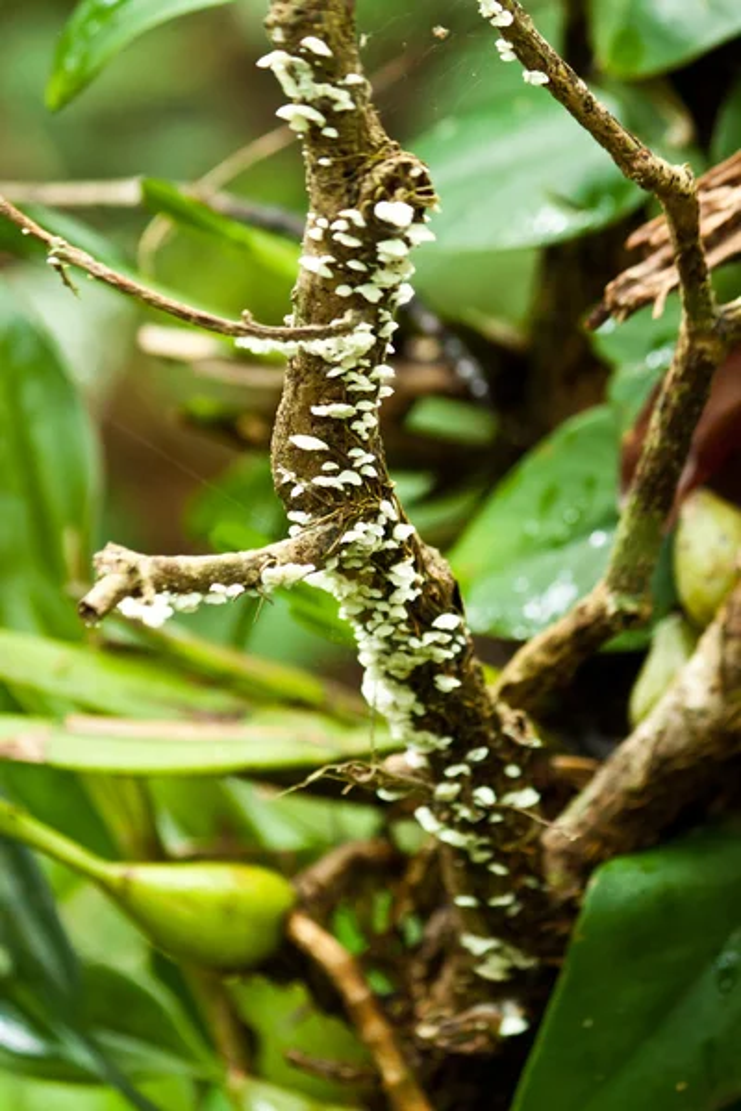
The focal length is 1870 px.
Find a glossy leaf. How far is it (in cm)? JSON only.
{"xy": [543, 530], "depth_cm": 48.8}
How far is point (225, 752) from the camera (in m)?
0.449
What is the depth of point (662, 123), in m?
0.522
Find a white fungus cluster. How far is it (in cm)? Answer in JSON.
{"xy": [380, 526], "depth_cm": 34.8}
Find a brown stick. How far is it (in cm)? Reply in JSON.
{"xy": [193, 571], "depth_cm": 31.4}
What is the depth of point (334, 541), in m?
0.341
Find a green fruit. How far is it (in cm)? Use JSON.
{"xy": [204, 910], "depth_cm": 44.9}
